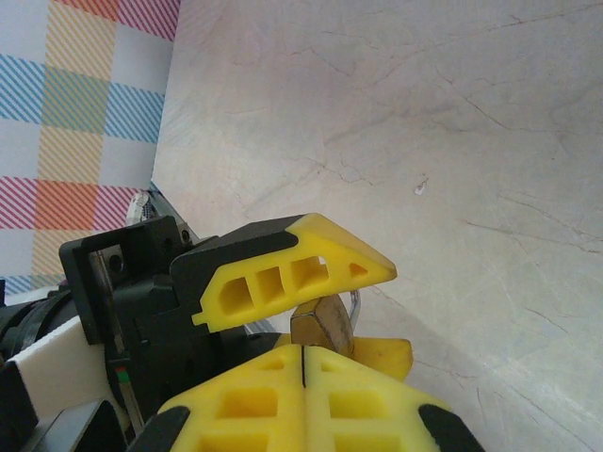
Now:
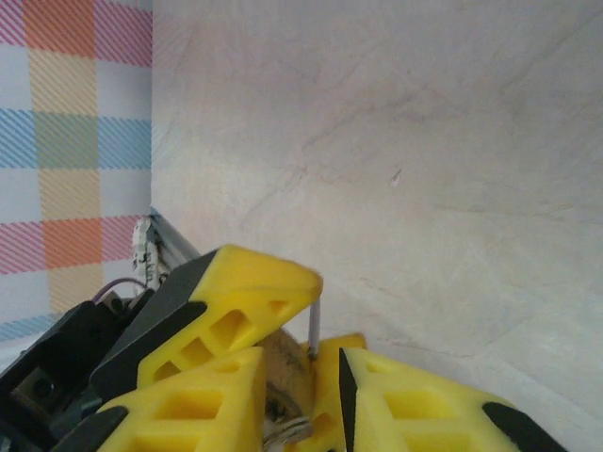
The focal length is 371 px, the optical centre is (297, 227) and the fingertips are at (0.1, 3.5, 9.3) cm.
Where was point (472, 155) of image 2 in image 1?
[508, 174]
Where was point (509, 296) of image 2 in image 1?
[525, 322]
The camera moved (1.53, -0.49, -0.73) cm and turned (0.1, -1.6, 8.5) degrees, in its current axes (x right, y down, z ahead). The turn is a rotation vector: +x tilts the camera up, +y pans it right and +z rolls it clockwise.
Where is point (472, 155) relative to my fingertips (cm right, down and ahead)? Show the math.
Match in image 1: (508, 174)
Lens distortion: small
Without the rotation = (508, 174) rotated by (-0.1, 1.6, -8.5) degrees = (511, 142)
Shift in x = 511 − 472 = 39 px
Pixels from centre = 511 − 297 = 214 px
Depth = (focal length × move right − pixels from centre × move ahead) / shift = (371 × 1.53 − 214 × (-0.73)) / 39 = (567.63 − (-156.22)) / 39 = 723.85 / 39 = 18.6 cm
Right of the camera = (x − centre x) × depth / focal length = (472 − 297) × 18.6 / 371 = 8.8 cm
Down from the camera = (y − centre y) × depth / focal length = (155 − 227) × 18.6 / 371 = -3.6 cm
From the fingertips = (right, down, depth) − fingertips = (8.8, -3.6, 18.6) − (0.1, 3.5, 9.3) = (8.7, -7.1, 9.3) cm
Would closing now pinch that exact spot? no
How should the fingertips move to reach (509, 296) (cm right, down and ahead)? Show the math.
Match in image 1: (525, 322)
Lens distortion: small
Without the rotation = (525, 322) rotated by (-0.1, 1.6, -8.5) degrees = (551, 288)
Shift in x = 551 − 509 = 42 px
Pixels from centre = 551 − 297 = 254 px
Depth = (focal length × move right − pixels from centre × move ahead) / shift = (371 × 1.53 − 254 × (-0.73)) / 42 = (567.63 − (-185.42)) / 42 = 753.05 / 42 = 17.9 cm
Right of the camera = (x − centre x) × depth / focal length = (509 − 297) × 17.9 / 371 = 10.2 cm
Down from the camera = (y − centre y) × depth / focal length = (296 − 227) × 17.9 / 371 = 3.3 cm
From the fingertips = (right, down, depth) − fingertips = (10.2, 3.3, 17.9) − (0.1, 3.5, 9.3) = (10.1, -0.2, 8.6) cm
Would closing now pinch that exact spot? no
